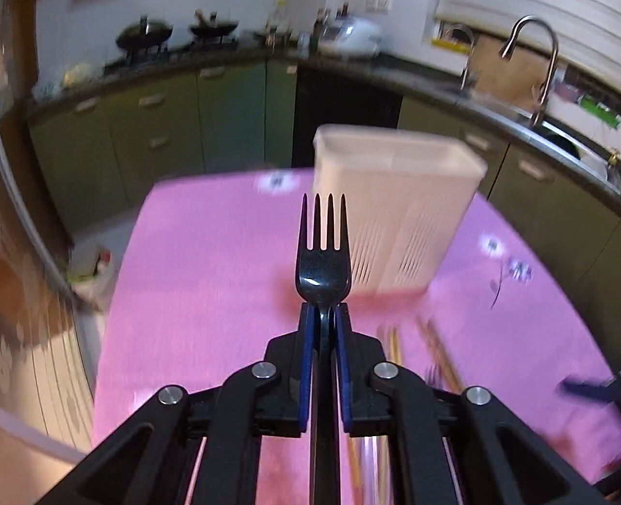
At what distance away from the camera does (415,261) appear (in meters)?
0.285

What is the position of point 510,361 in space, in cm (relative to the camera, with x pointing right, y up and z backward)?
(21.3, -12.0, -25.4)

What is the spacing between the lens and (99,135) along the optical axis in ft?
3.408

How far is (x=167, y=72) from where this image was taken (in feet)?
3.533

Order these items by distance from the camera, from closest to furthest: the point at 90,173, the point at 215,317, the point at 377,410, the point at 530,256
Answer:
the point at 377,410, the point at 215,317, the point at 530,256, the point at 90,173

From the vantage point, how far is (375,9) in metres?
1.255

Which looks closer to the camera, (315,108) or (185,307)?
(185,307)

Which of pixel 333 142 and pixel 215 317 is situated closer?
pixel 333 142

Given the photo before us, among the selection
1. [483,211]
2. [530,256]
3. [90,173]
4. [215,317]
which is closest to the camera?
[215,317]

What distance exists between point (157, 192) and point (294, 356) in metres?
0.440

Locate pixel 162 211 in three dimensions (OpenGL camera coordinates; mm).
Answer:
(-216, 57, -396)

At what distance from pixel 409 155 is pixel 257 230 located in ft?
0.687

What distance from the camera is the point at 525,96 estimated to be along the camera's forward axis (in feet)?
2.887

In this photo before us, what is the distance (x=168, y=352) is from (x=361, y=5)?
6.280 feet

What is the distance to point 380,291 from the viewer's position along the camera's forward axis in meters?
0.317

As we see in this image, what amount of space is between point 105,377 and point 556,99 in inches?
61.46

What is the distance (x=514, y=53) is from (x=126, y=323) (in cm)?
155.4

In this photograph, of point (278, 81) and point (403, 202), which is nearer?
point (403, 202)

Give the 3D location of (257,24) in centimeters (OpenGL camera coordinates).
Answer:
(-38.6, 157.3, -160.7)

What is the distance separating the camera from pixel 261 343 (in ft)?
0.875

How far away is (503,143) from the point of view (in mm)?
679

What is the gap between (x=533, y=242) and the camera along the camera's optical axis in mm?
713

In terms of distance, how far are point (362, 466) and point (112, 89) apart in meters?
1.483
